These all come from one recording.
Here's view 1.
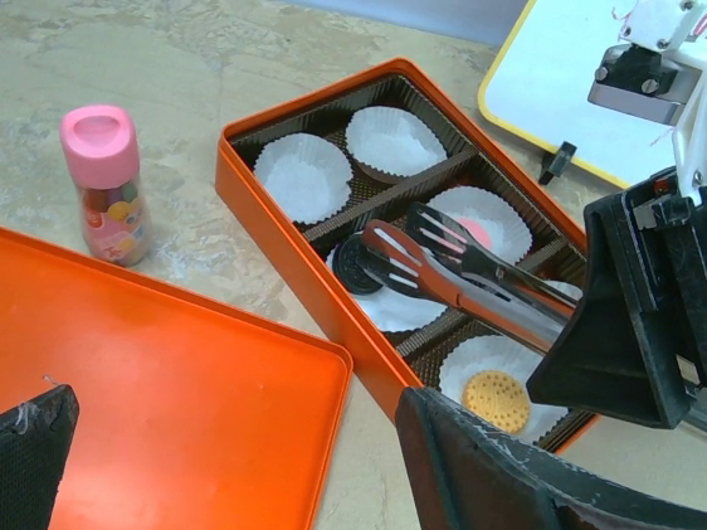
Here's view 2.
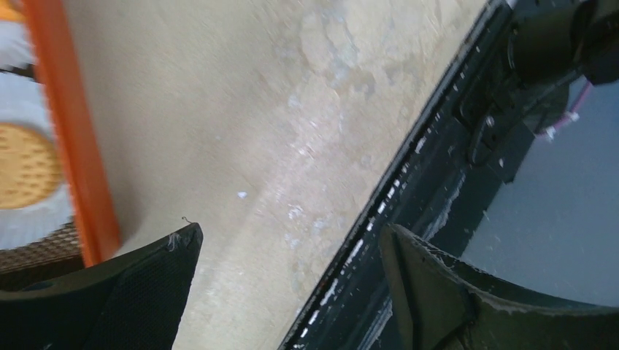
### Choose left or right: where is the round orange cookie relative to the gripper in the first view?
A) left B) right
B

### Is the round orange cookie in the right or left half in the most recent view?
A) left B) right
A

